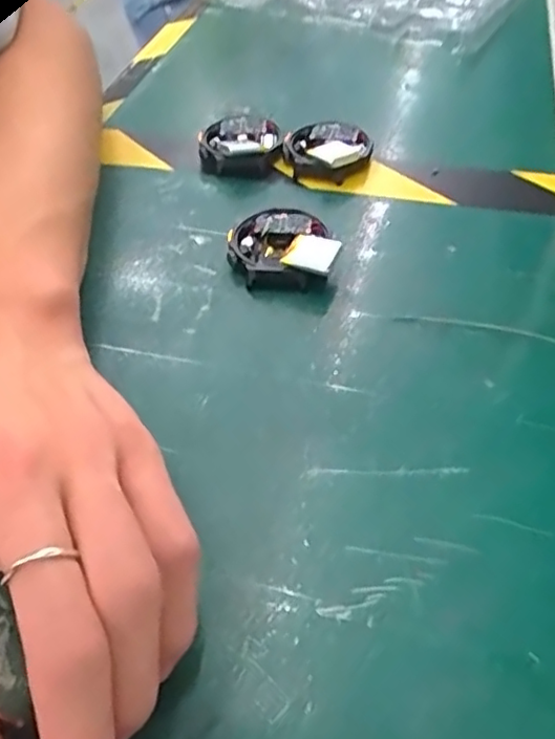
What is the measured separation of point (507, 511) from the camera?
220 millimetres

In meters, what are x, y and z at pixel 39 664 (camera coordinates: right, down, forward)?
(-0.052, 0.065, 0.141)

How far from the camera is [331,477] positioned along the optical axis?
23.0 cm

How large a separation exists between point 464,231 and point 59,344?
0.21m

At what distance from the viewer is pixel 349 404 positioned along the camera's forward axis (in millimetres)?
257

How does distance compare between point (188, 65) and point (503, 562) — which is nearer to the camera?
point (503, 562)

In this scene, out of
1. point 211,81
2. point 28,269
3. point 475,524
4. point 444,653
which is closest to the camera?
point 444,653

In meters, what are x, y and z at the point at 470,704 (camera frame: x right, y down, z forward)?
(0.053, 0.092, 0.183)

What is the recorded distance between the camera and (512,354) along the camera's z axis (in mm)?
269

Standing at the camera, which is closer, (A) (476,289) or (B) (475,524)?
(B) (475,524)

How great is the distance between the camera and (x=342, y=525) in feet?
0.71

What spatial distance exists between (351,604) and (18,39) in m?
0.32

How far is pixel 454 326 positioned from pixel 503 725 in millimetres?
153

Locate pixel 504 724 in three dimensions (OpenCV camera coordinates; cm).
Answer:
(6.0, 9.5, 17.9)

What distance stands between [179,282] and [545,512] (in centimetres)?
18.0

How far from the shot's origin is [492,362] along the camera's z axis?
0.27m

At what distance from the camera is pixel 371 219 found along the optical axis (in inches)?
13.07

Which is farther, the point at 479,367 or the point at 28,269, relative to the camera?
the point at 479,367

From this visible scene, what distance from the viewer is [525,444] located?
238mm

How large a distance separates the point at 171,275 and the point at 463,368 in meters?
0.14

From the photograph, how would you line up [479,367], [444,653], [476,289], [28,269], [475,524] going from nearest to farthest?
1. [444,653]
2. [475,524]
3. [28,269]
4. [479,367]
5. [476,289]

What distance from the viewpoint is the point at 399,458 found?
0.771 feet

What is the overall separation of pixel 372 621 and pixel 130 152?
0.30 m
